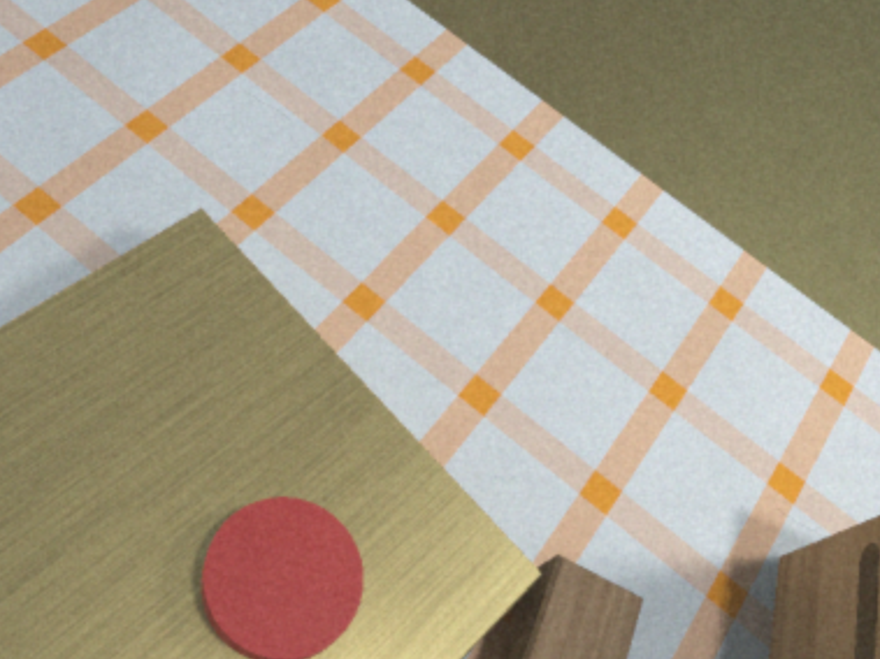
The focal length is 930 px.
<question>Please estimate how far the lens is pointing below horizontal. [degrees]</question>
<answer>roughly 57 deg</answer>
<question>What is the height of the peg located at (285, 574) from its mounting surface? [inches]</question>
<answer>roughly 0.3 in</answer>
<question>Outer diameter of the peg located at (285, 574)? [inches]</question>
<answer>roughly 1.4 in</answer>
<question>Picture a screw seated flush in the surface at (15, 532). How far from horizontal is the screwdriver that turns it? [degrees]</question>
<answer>roughly 90 deg</answer>
